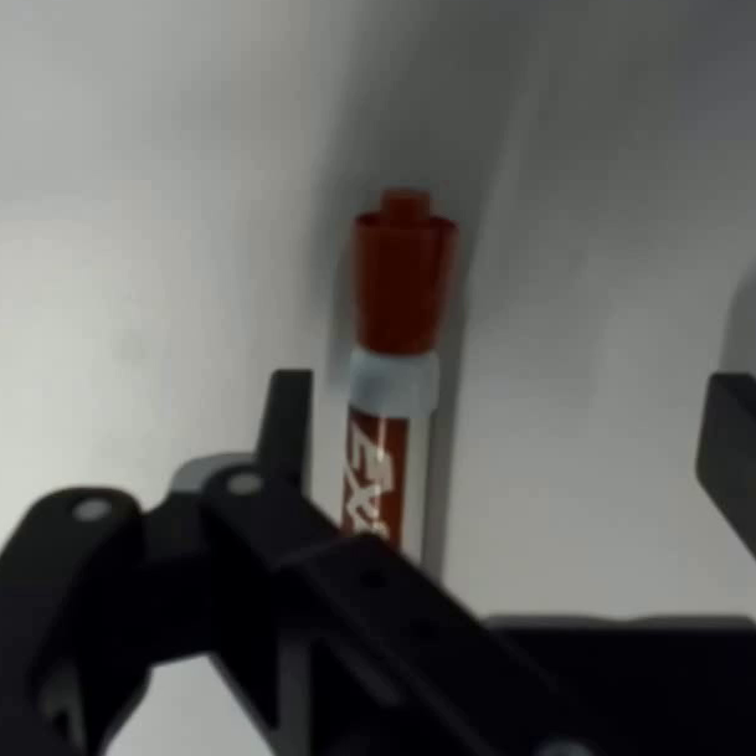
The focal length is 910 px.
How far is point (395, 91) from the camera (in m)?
0.166
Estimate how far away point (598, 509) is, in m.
0.194
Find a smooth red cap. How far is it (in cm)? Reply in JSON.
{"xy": [405, 238], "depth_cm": 16.0}
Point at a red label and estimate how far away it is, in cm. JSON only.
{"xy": [376, 435], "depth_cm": 17.5}
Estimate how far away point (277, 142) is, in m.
0.170
